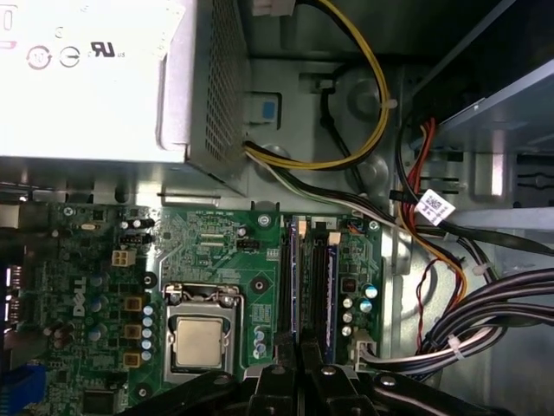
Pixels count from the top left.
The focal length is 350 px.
Operator: Could you estimate how far point (447, 199) is from the camera? I need it in millimeters. No need to be exact. Don't use digits.
Robot: two hundred thirty-three millimetres
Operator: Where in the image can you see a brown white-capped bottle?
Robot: brown white-capped bottle not found
Operator: Estimate the camera's range to the socket located at (200, 341). I need it in millimeters. No need to be exact. Don't use digits.
Robot: two hundred twenty-two millimetres
